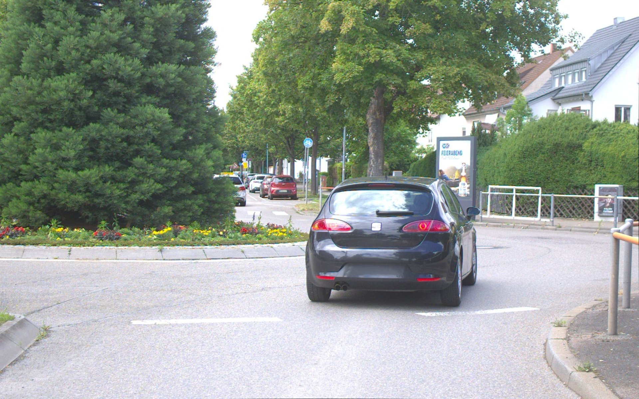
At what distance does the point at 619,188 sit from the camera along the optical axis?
3470 cm

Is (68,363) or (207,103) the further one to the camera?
(207,103)

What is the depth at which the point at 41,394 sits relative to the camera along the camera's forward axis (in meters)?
7.85

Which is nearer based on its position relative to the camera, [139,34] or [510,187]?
[139,34]

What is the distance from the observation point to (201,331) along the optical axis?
1073 centimetres

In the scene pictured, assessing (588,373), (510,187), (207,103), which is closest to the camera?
(588,373)

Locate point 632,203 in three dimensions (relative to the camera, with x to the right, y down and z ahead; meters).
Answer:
(9.61, 0.25, 34.74)

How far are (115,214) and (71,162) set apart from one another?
1.35 m

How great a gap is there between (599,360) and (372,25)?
111ft

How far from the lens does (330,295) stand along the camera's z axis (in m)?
12.6

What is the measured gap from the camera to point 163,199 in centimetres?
2271

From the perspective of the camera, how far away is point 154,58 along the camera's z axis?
2269 cm

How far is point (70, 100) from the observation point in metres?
22.0

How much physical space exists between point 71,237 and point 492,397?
1400 centimetres

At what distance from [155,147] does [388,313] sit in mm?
11119

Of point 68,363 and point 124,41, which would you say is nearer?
point 68,363

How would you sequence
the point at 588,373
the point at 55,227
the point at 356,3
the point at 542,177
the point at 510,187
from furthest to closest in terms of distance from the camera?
the point at 356,3
the point at 542,177
the point at 510,187
the point at 55,227
the point at 588,373

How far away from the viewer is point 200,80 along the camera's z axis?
23365 mm

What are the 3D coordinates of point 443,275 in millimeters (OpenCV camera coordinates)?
(1306, 825, 11820)

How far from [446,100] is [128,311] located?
104 feet

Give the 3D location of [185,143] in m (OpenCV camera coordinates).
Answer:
(-2.69, -1.05, 23.23)

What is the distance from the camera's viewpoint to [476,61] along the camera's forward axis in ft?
147

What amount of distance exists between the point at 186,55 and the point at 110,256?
5803 mm
